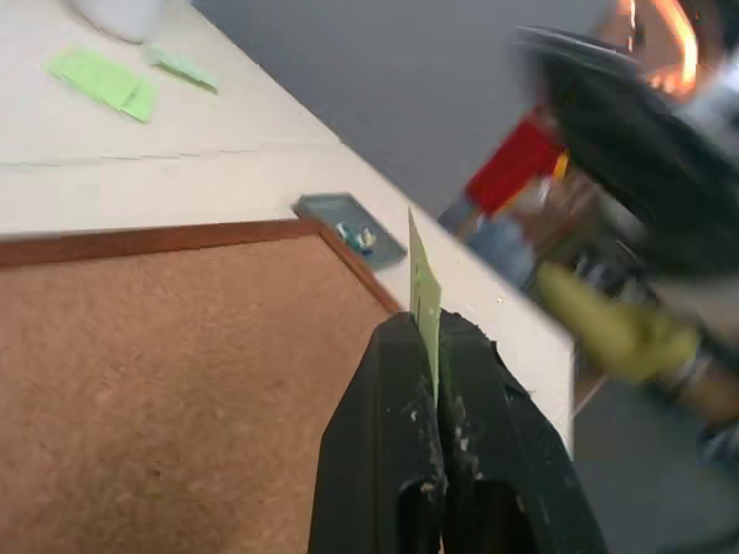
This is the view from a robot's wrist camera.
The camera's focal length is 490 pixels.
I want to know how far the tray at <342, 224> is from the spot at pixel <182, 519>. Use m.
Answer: 0.311 m
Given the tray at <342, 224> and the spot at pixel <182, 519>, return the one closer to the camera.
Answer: the spot at pixel <182, 519>
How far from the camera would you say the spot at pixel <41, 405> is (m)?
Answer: 0.184 m
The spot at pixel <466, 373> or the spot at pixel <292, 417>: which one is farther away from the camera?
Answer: the spot at pixel <292, 417>
